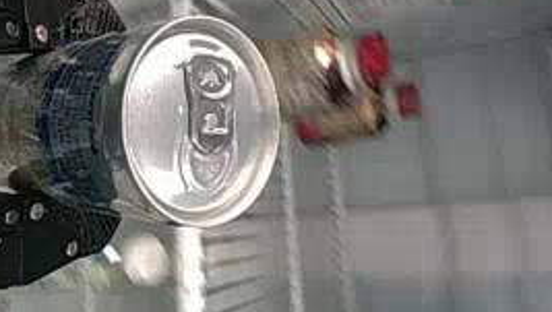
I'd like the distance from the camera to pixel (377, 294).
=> roughly 59.8 centimetres
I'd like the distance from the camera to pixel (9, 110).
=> roughly 12.5 centimetres
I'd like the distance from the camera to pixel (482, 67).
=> roughly 56.0 centimetres
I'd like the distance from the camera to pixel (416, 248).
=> roughly 56.8 centimetres
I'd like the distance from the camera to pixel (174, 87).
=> roughly 10.9 centimetres
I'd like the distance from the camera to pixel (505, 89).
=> roughly 54.8 centimetres
